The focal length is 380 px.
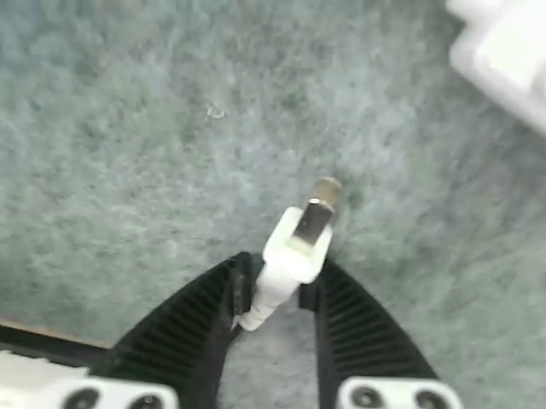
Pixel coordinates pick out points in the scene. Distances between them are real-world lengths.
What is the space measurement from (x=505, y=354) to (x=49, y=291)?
0.154 m

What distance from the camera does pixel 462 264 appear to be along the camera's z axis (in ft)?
0.370

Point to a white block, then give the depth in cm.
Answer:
(503, 60), 7.0 cm

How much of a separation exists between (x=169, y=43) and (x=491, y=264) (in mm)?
105

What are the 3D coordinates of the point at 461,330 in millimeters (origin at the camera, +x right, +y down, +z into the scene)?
(58, 41, 125)

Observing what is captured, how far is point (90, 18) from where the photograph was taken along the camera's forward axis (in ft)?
0.285

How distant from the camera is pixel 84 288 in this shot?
128mm

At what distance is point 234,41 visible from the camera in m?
0.087

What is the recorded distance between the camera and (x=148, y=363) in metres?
0.084

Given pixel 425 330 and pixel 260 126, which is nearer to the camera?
pixel 260 126

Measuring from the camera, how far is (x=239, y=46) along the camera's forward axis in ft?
0.288

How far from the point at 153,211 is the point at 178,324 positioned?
0.111 ft

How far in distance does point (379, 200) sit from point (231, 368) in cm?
8.5

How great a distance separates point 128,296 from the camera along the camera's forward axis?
128mm

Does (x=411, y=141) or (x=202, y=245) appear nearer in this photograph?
(x=411, y=141)

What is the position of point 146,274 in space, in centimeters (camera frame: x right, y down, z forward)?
(-4.3, 2.2, 12.3)

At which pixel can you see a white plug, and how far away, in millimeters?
(298, 247), 91 millimeters

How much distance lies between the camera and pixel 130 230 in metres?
0.115
